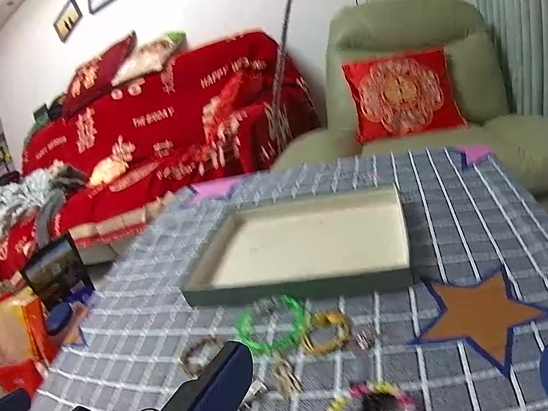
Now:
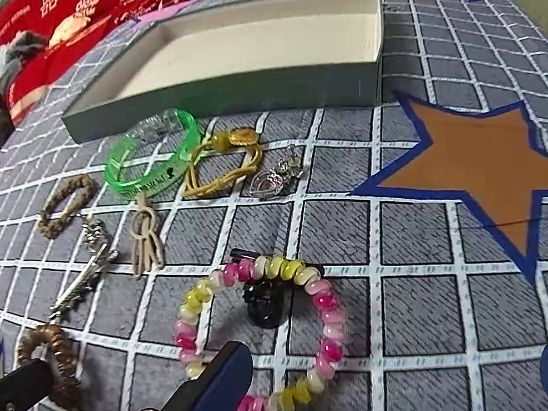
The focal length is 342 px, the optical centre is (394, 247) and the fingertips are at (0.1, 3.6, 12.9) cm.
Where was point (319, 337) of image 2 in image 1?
out of view
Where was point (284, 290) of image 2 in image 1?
[381, 398]
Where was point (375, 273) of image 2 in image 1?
[425, 385]
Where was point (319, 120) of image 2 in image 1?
[378, 302]
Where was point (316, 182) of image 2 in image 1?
[385, 342]
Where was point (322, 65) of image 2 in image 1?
[375, 271]
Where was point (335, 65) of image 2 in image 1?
[383, 271]
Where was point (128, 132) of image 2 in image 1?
[244, 307]
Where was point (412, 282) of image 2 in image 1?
[444, 388]
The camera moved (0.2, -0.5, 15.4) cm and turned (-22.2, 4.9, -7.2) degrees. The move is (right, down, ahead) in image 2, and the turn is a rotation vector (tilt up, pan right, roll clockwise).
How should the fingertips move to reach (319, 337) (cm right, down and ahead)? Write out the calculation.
In image 1: out of view, so can't triangulate
Depth ~ 13.4 cm
Right of the camera ~ -3.1 cm
Down from the camera ~ 3.7 cm
Offset = (right, down, depth) - fingertips = (-3.1, 3.7, 13.4) - (0.1, 3.6, 12.9) = (-3.2, 0.1, 0.5) cm
Would closing now pinch that exact spot? maybe
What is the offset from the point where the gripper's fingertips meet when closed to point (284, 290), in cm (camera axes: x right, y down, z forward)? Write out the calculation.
In image 1: (381, 398)
Lens distortion: small
Without the rotation = (381, 398) rotated by (22.2, -4.9, 7.2) degrees = (344, 253)
Disparity in x = 344 - 284 = 60 px
Pixels from centre = 344 - 394 = -50 px
Depth = (focal length * move right - pixels from centre * move ahead) / disparity = (342 * 0.2 - (-50) * 15.4) / 60 = (68.4 - (-770)) / 60 = 838.4 / 60 = 14.0 cm
Right of the camera ~ -4.7 cm
Down from the camera ~ 1.8 cm
Offset = (right, down, depth) - fingertips = (-4.7, 1.8, 14.0) - (0.1, 3.6, 12.9) = (-4.8, -1.8, 1.1) cm
Would closing now pinch that exact spot? no
